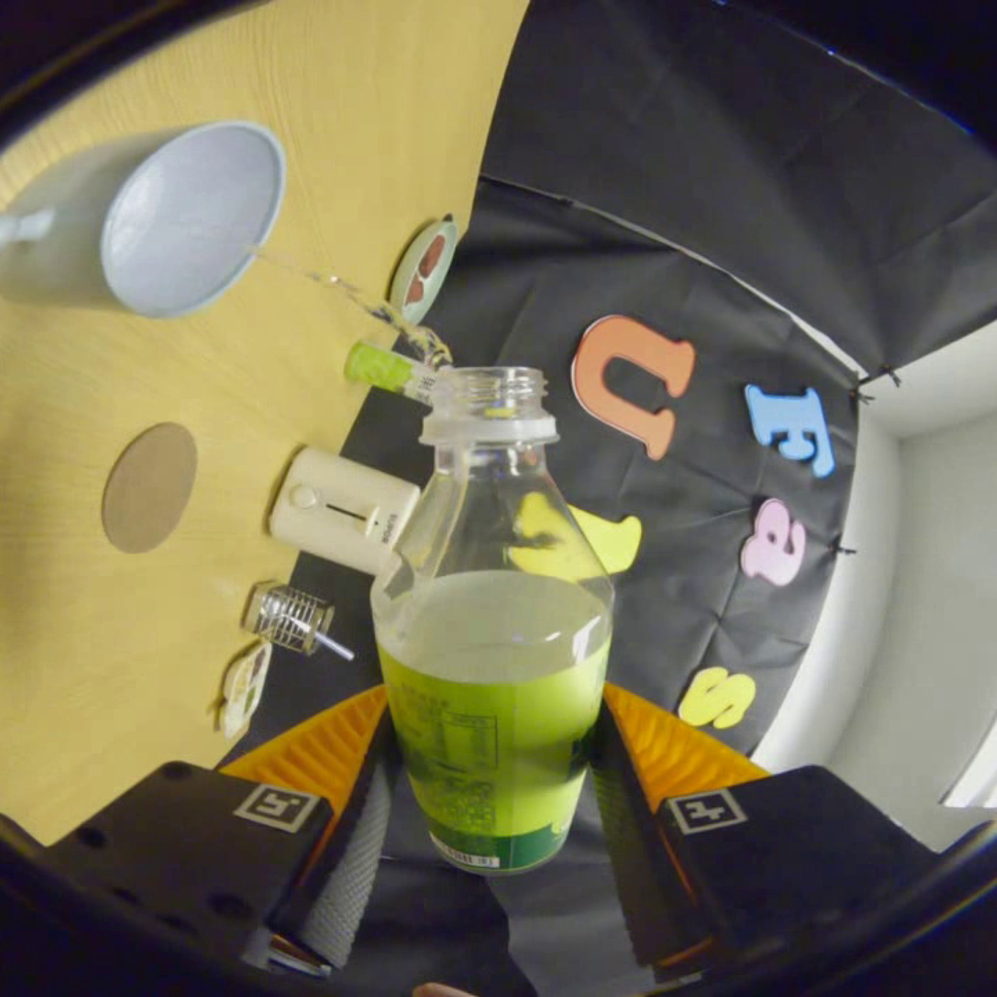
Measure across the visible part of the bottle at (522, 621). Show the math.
True size ≈ 5.7 cm
Edge pixels: (374, 621), (611, 621)
Apparent size = 611 − 374 = 237 px
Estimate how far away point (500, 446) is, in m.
0.101
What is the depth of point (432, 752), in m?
0.100
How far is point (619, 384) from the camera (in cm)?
90.4
